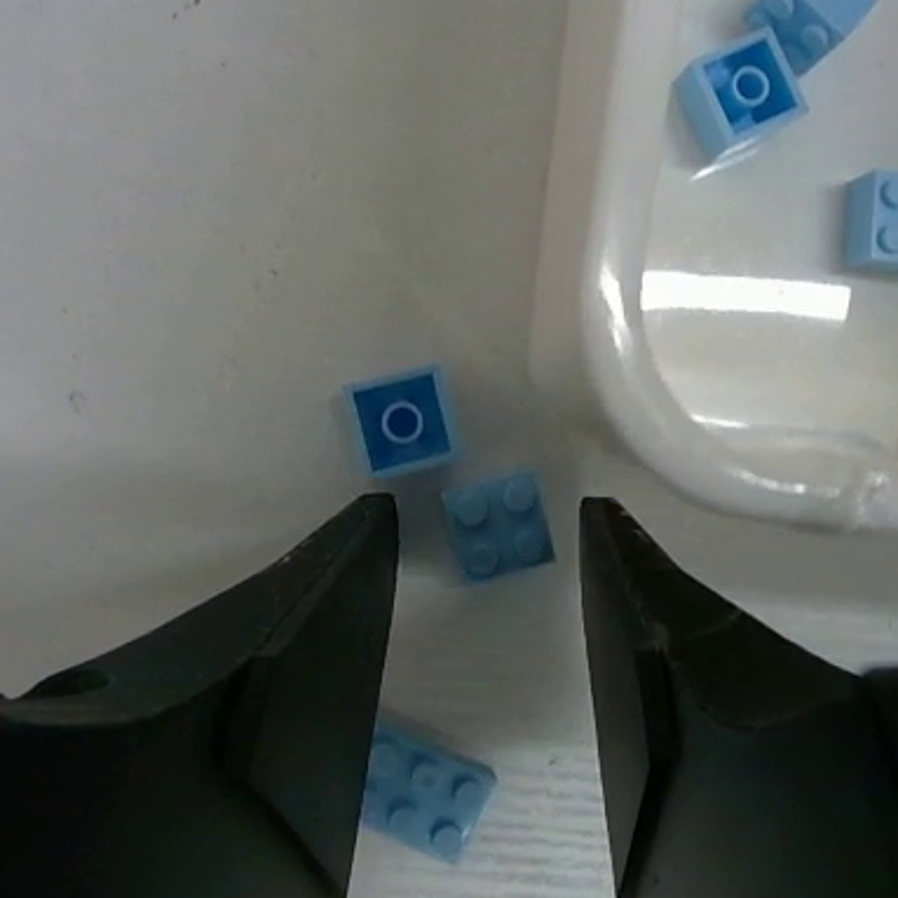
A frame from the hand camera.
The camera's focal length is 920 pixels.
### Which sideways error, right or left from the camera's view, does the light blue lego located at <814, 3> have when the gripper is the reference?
right

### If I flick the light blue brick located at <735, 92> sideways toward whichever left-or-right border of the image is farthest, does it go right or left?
left

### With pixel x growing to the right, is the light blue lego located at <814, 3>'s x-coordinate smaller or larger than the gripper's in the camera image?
larger

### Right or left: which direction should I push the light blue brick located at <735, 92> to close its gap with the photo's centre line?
left

